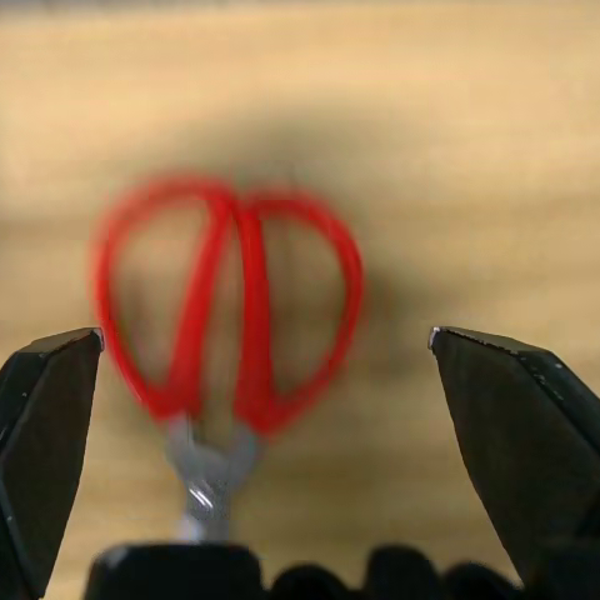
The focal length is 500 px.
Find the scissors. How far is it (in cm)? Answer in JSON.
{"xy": [210, 474], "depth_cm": 13.1}
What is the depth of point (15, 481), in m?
0.064
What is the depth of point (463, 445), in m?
0.092
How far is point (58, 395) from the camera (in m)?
0.078
